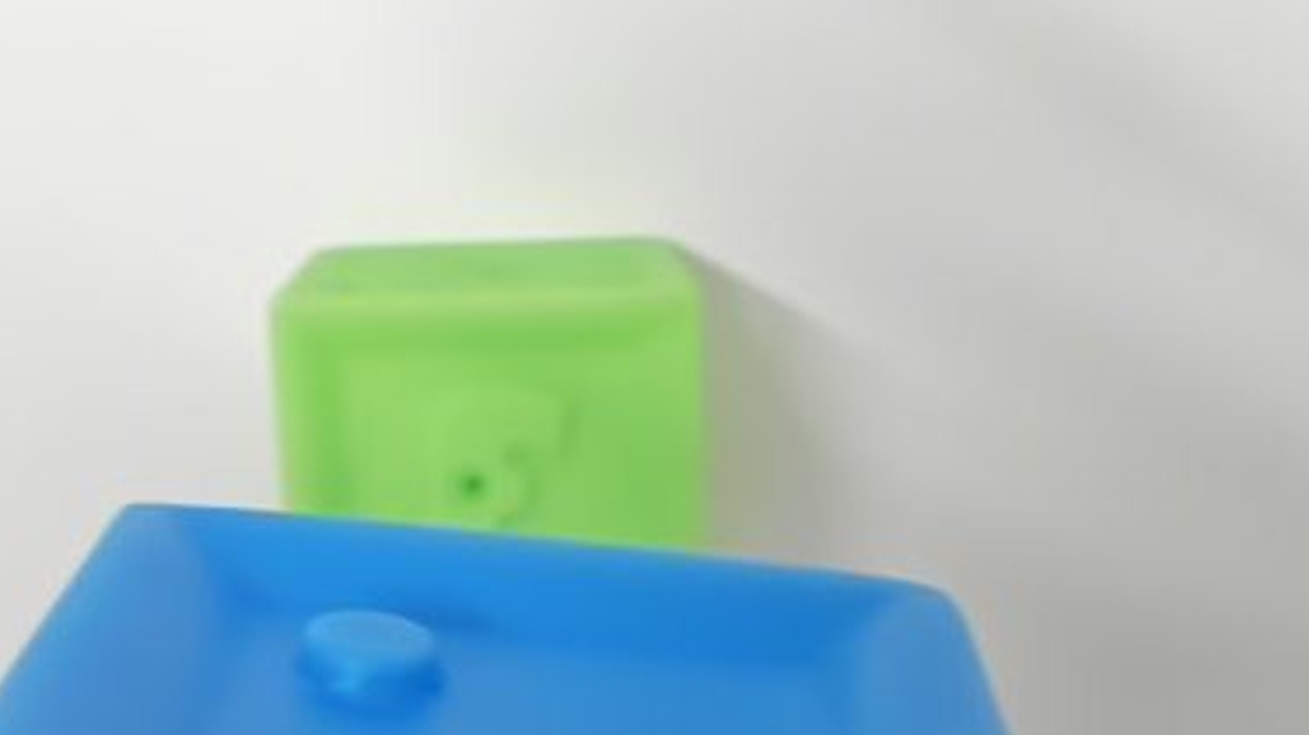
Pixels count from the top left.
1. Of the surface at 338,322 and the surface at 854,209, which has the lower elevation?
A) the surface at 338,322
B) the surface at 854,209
B)
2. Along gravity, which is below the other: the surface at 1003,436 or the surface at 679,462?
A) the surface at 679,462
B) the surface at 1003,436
B)
